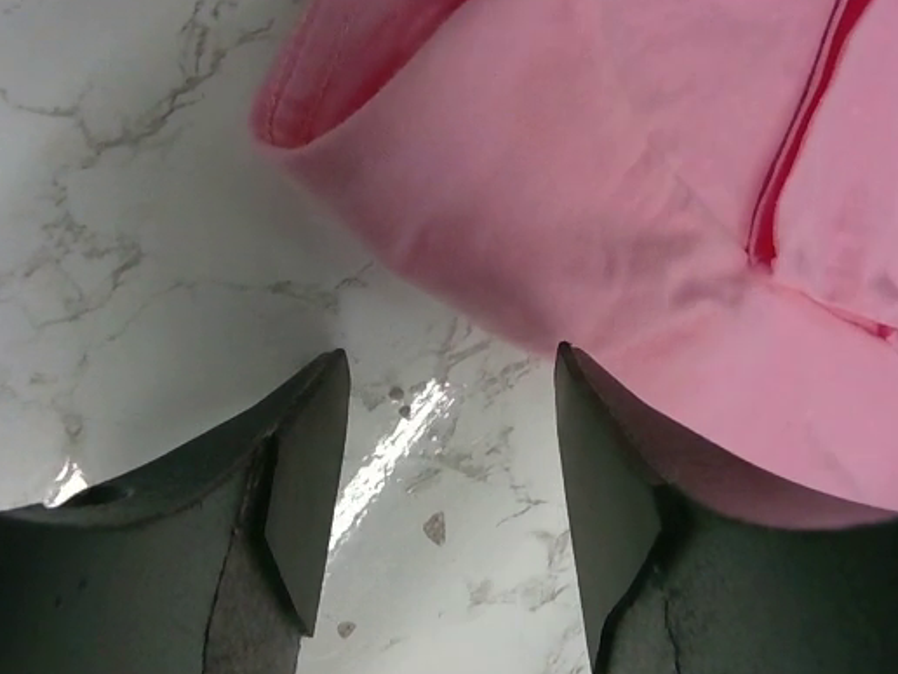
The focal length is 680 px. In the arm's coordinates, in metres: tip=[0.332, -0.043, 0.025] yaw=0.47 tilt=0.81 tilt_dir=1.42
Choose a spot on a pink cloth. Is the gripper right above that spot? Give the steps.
Pink cloth: at (667, 115)
Where the gripper would land: (414, 348)
Offset right in the picture ≈ 0.071 m
Offset up in the picture ≈ 0.053 m
Picture right, in the arm's axes = (cos(yaw), sin(yaw)) = (cos(0.47), sin(0.47)) = (0.892, 0.453)
Picture up, in the arm's axes = (-sin(yaw), cos(yaw)) = (-0.453, 0.892)
Move = offset right × picture right + offset up × picture up = 0.071 × (0.892, 0.453) + 0.053 × (-0.453, 0.892) = (0.039, 0.079) m
Goal = tip + move = (0.332, -0.043) + (0.039, 0.079) = (0.371, 0.036) m
Distance to move = √(0.039² + 0.079²) = 0.088 m
Lined up (within 0.02 m)? 0.088 ≥ 0.02, so no
